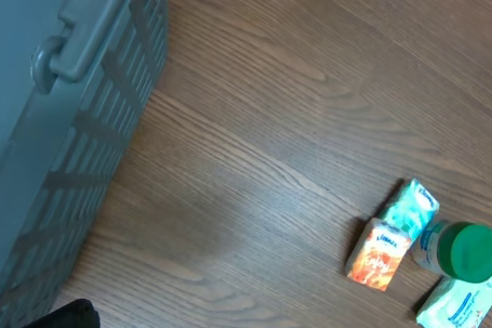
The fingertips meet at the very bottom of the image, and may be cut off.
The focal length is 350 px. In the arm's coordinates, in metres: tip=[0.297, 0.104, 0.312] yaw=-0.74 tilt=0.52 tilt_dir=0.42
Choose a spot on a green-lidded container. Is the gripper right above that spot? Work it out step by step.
Green-lidded container: pixel (459, 249)
Going straight down, the gripper lands at: (223, 228)
Error right in the picture ≈ 0.248 m
Error up in the picture ≈ -0.018 m
Picture right, in the arm's axes = (cos(yaw), sin(yaw)) = (cos(-0.74), sin(-0.74)) = (0.738, -0.674)
Picture up, in the arm's axes = (-sin(yaw), cos(yaw)) = (0.674, 0.738)
Move = error right × picture right + error up × picture up = 0.248 × (0.738, -0.674) + (-0.018) × (0.674, 0.738) = (0.171, -0.180) m
Goal = tip + move = (0.297, 0.104) + (0.171, -0.180) = (0.468, -0.076) m
Distance to move = √(0.171² + (-0.180)²) = 0.248 m
Lined up (within 0.02 m)? 0.248 ≥ 0.02, so no
